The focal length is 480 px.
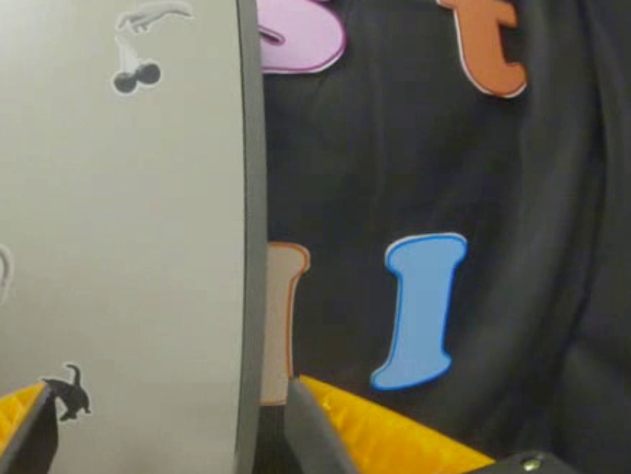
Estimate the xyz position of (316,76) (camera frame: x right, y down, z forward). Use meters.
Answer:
(0.013, -0.291, 0.719)

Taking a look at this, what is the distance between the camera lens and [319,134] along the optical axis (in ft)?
2.395

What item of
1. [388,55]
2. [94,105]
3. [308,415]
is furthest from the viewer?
[388,55]

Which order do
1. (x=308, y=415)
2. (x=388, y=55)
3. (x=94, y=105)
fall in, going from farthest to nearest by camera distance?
(x=388, y=55) → (x=94, y=105) → (x=308, y=415)

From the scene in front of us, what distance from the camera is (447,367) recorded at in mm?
878

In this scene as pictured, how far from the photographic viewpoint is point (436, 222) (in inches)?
31.46

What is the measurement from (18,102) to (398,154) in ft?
1.940

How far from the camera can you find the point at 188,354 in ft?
1.214

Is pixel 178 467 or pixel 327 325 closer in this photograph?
pixel 178 467

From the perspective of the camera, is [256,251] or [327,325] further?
[327,325]

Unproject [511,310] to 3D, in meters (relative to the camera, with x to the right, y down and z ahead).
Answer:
(0.399, 0.166, 0.865)

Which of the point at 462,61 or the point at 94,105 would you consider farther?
the point at 462,61

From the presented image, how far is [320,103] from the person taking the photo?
725 millimetres

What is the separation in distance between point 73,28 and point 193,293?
280 millimetres

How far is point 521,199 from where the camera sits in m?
0.837

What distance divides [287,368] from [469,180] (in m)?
0.480

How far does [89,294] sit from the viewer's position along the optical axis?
34.2 centimetres

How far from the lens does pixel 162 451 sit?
1.227 ft

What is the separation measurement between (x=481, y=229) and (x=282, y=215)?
37.4cm

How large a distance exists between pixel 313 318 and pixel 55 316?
0.487 meters

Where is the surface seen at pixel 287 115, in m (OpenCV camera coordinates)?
(-0.039, -0.216, 0.715)

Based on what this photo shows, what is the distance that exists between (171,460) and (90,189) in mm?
292

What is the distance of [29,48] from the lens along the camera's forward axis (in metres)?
0.310
